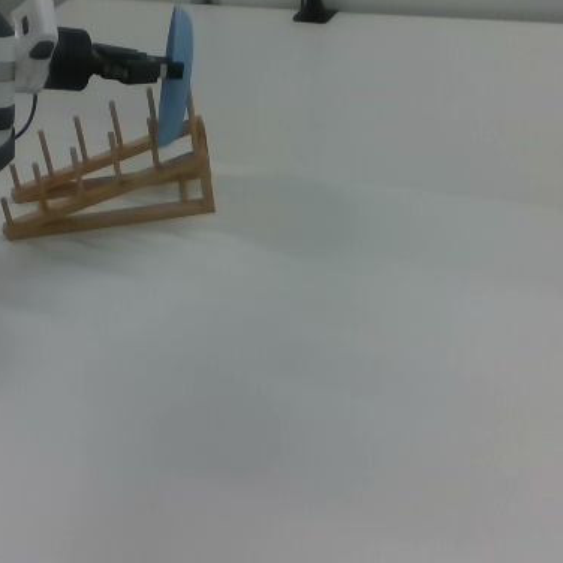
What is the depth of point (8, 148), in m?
0.98
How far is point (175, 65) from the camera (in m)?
1.14
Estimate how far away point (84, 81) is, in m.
1.08
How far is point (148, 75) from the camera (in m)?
1.11
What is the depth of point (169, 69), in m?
1.13
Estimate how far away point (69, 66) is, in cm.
106.3
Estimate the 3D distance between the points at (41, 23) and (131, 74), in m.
0.13
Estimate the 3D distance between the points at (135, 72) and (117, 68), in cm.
2.2
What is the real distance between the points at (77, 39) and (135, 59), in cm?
8.0
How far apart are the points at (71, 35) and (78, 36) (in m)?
0.009
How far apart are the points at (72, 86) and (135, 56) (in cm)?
8.7
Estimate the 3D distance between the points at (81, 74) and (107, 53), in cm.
4.6
